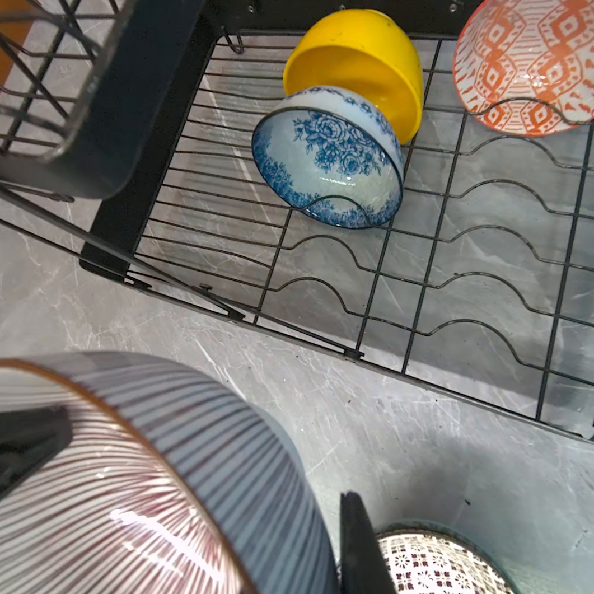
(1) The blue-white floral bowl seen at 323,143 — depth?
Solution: 31 centimeters
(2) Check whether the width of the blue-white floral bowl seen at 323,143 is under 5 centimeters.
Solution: No
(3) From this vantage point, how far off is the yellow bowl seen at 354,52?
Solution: 25 centimeters
